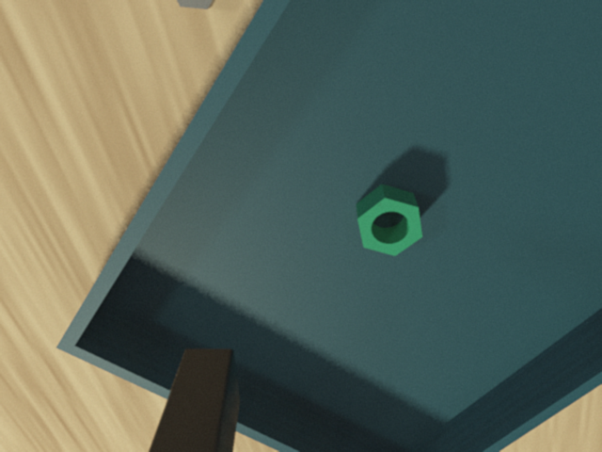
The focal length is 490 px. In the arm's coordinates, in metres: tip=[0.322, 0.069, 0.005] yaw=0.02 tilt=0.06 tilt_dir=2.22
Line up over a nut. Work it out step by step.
Nut: at (396, 233)
Going straight down, the gripper lands at: (381, 180)
Offset right in the image ≈ 0.006 m
Offset up in the image ≈ -0.017 m
Image right, in the arm's axes = (cos(yaw), sin(yaw)) = (cos(0.02), sin(0.02)) = (1.000, 0.020)
Image up, in the arm's axes = (-sin(yaw), cos(yaw)) = (-0.020, 1.000)
Move = offset right · image right + offset up · image up = 0.006 · (1.000, 0.020) + (-0.017) · (-0.020, 1.000) = (0.006, -0.017) m
Goal = tip + move = (0.322, 0.069) + (0.006, -0.017) = (0.328, 0.052) m
Distance to move = √(0.006² + (-0.017)²) = 0.018 m
Already lined up (within 0.02 m)? 0.018 < 0.02, so yes
